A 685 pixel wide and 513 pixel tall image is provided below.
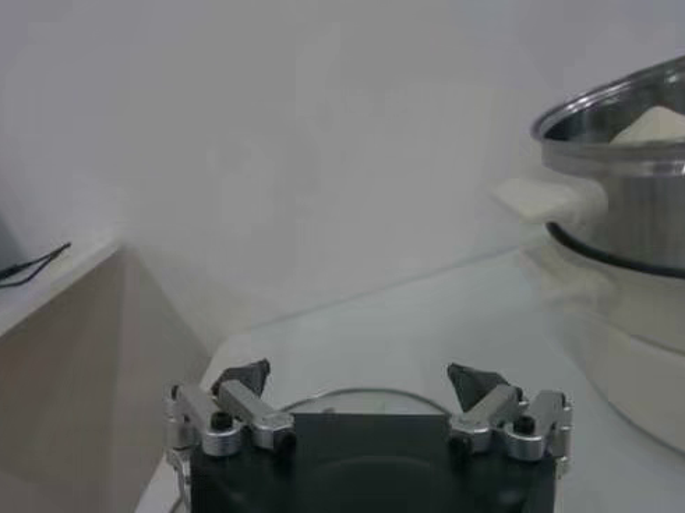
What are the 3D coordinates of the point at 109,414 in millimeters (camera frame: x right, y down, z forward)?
(-397, 270, 774)

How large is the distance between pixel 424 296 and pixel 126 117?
0.464 metres

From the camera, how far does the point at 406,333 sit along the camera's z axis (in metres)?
0.546

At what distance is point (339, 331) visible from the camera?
60.3 cm

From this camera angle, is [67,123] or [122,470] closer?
[67,123]

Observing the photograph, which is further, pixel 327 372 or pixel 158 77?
pixel 158 77

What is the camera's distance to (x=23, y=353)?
29.20 inches

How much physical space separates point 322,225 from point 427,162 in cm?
16.4

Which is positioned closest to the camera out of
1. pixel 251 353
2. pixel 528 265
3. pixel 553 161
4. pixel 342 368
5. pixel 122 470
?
pixel 553 161

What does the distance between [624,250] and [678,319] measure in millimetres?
49

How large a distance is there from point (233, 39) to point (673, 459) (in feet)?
1.984

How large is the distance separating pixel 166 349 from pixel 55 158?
322 mm

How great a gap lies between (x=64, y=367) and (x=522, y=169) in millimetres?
767

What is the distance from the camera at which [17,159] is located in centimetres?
64.4

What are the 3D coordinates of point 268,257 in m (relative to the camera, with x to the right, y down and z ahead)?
(-0.107, 0.001, 0.665)

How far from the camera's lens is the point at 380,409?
0.441 m

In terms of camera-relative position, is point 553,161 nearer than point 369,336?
Yes

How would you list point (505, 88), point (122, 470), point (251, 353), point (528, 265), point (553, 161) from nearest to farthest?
1. point (553, 161)
2. point (528, 265)
3. point (505, 88)
4. point (251, 353)
5. point (122, 470)

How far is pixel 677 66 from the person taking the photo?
0.391 meters

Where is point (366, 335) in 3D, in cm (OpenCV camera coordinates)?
(2.9, 9.8, 57.1)

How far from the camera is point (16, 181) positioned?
0.654 meters

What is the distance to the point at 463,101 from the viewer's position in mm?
581

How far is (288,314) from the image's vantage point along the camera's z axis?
2.267 feet
